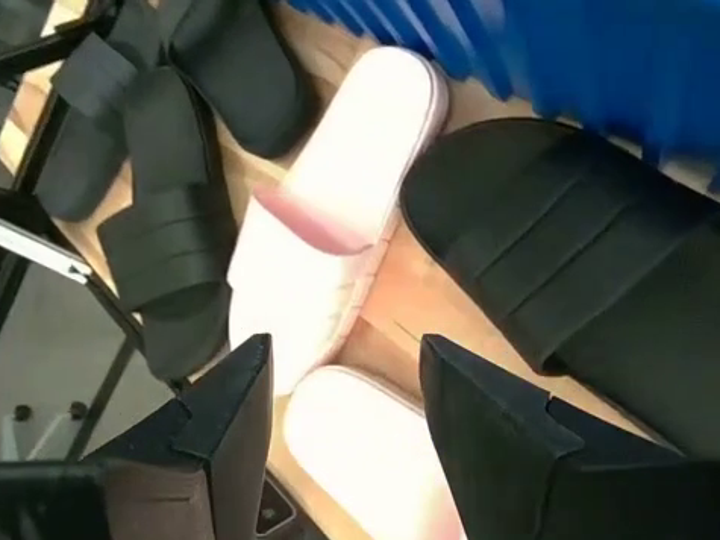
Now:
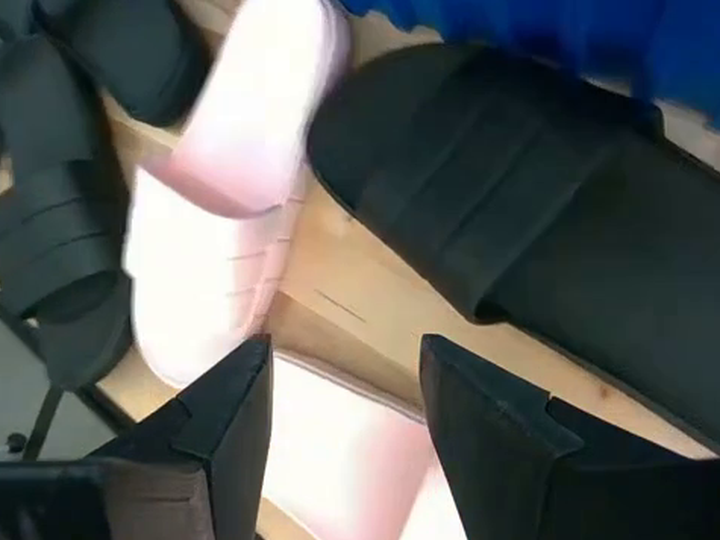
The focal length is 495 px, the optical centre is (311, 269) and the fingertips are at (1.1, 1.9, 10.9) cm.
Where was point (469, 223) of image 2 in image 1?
[548, 285]
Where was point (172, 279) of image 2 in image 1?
[268, 295]
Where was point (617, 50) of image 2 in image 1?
[702, 146]
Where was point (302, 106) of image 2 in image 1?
[401, 159]
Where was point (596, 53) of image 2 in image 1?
[681, 147]
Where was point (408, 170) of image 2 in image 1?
[496, 231]
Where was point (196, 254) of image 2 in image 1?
[294, 278]
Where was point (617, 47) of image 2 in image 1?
[701, 146]
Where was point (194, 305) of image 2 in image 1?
[287, 321]
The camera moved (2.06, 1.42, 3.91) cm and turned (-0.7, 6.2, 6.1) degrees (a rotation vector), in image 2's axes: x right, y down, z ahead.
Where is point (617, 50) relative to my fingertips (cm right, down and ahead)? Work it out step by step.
Same point in image 1: (702, 146)
Lens distortion: small
Corrected for the turn = (702, 146) rotated by (0.7, -6.2, -6.1) degrees = (609, 113)
Shift in y = 113 - 50 = 63 px
Pixels from centre = 113 - 269 = -156 px
Depth = (focal length × move down - pixels from centre × move ahead) / shift = (495 × 1.42 - (-156) × 3.91) / 63 = (702.9 - (-609.96)) / 63 = 1312.86 / 63 = 20.8 cm
Right of the camera ≈ 13.1 cm
Down from the camera ≈ -9.3 cm
From the fingertips = (right, down, depth) - fingertips = (13.1, -9.3, 20.8) - (1.1, 1.9, 10.9) = (12.0, -11.2, 9.9) cm
Would closing now pinch that exact spot? no
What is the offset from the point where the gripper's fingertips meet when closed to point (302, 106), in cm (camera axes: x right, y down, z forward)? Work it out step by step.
Same point in image 1: (401, 159)
Lens distortion: small
Corrected for the turn = (401, 159) rotated by (0.7, -6.2, -6.1) degrees = (334, 148)
Shift in y = 148 - 106 = 42 px
Pixels from centre = 148 - 269 = -121 px
Depth = (focal length × move down - pixels from centre × move ahead) / shift = (495 × 1.42 - (-121) × 3.91) / 42 = (702.9 - (-473.11)) / 42 = 1176.01 / 42 = 28.0 cm
Right of the camera = (x - centre x) × depth / focal length = (302 - 311) × 28.0 / 495 = -0.5 cm
Down from the camera = (y - centre y) × depth / focal length = (106 - 269) × 28.0 / 495 = -9.2 cm
From the fingertips = (right, down, depth) - fingertips = (-0.5, -9.2, 28.0) - (1.1, 1.9, 10.9) = (-1.6, -11.1, 17.1) cm
Would closing now pinch that exact spot? no
